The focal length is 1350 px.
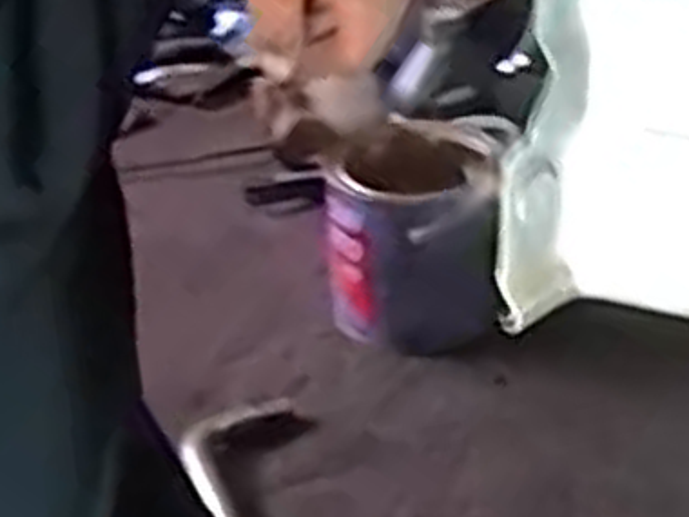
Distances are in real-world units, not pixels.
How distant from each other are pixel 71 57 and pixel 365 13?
0.519ft

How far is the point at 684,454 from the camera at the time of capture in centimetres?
104.9

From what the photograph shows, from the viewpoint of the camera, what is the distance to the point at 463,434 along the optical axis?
1116 mm

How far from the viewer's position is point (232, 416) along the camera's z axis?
116.4 centimetres

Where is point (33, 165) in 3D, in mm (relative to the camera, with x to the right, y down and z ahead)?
(-107, -32, 484)

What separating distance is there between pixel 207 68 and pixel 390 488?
85.2cm

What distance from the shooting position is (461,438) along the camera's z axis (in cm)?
111.5

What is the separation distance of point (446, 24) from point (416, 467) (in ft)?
1.618

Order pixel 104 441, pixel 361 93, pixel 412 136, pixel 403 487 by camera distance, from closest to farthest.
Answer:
pixel 104 441 < pixel 403 487 < pixel 412 136 < pixel 361 93

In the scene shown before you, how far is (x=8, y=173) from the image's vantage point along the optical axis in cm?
48.1

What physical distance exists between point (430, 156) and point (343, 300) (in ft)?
0.505

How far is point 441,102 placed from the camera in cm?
134.9

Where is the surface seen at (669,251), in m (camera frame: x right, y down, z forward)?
(0.101, -0.002, 0.412)

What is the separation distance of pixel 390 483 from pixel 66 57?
0.652m

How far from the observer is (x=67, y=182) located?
489mm

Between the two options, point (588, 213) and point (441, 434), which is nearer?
point (588, 213)

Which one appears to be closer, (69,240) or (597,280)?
(597,280)

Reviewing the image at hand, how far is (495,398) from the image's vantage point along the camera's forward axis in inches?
45.23

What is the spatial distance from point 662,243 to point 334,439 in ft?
2.459

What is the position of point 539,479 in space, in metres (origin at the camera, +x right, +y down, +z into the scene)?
(0.153, 0.173, 1.062)

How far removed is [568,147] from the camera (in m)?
0.410

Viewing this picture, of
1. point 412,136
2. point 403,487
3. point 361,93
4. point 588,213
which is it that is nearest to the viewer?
point 588,213

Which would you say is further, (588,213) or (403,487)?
(403,487)
